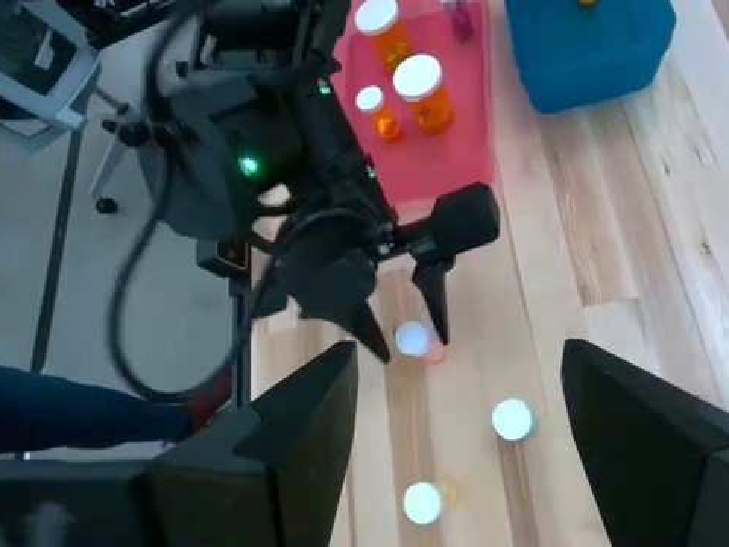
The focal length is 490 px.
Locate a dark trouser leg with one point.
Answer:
(12, 409)

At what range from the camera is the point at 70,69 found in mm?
1489

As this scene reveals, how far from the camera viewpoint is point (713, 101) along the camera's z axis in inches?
15.69

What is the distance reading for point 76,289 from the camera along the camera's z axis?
194.8cm

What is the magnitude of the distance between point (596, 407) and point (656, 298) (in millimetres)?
341

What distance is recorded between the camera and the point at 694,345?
0.35m

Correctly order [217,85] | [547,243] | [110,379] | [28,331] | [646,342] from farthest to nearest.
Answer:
[28,331]
[110,379]
[547,243]
[646,342]
[217,85]

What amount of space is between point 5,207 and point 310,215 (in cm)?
257.9

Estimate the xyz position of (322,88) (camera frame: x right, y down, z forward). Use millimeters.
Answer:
(-25, -112, 303)

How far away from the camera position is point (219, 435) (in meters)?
0.07

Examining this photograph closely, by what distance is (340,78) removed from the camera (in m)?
0.55

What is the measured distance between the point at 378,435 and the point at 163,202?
26.5cm

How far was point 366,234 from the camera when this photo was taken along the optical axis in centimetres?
28.6

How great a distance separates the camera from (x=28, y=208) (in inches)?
88.88

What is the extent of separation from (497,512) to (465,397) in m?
0.09

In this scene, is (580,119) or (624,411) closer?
(624,411)

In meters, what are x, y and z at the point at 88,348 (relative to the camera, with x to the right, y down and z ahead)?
(-0.969, 0.266, 1.817)

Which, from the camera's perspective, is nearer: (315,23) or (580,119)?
(315,23)
